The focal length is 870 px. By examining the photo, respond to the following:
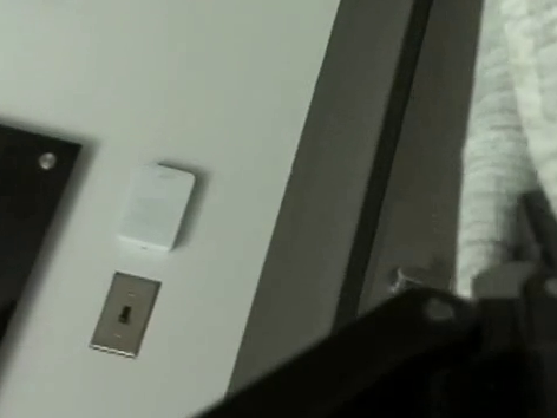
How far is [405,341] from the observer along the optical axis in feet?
0.37

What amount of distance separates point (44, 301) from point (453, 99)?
1.01 metres

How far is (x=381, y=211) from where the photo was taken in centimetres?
183.3

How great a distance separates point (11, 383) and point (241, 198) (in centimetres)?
39.0

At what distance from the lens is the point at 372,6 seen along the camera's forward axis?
171.2 cm

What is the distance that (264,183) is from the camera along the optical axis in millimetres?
1312

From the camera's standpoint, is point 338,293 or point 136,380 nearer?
point 136,380

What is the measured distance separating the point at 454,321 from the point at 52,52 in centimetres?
136.8

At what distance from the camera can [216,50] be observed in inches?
54.91

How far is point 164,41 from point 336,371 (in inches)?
52.79

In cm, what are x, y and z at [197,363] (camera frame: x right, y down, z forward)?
(-10.5, 20.7, 122.3)

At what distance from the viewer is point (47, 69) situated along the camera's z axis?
139.5 cm

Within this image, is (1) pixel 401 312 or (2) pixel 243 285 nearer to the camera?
(1) pixel 401 312

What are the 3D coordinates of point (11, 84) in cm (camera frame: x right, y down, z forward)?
(-40.6, -19.4, 139.0)

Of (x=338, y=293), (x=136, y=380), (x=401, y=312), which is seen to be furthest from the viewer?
(x=338, y=293)

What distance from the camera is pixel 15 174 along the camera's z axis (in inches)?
52.67

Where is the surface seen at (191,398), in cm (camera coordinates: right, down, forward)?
(-11.1, 25.1, 120.6)

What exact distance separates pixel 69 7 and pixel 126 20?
0.313ft

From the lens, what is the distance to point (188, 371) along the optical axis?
4.003 ft

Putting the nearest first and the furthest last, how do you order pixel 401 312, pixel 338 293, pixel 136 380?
pixel 401 312
pixel 136 380
pixel 338 293

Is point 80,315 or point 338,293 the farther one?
point 338,293

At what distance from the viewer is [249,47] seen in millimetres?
1395

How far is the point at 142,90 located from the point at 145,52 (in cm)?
6.7
